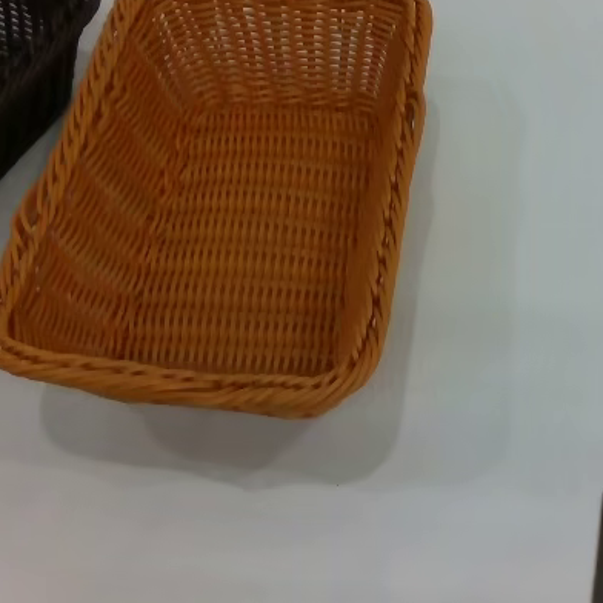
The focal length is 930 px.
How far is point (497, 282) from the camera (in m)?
0.562
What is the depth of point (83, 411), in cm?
51.5
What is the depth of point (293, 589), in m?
0.461
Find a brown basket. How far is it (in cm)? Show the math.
Position in the image: (203, 253)
Endpoints: (62, 139), (402, 226)
Span in pixels = sqrt((402 - 62)**2 + (226 - 139)**2) = 351 px
Physical span ~ 19.5 cm
Distance = focal length * physical span / span in pixels = 930 * 19.5 / 351 = 51.7 cm
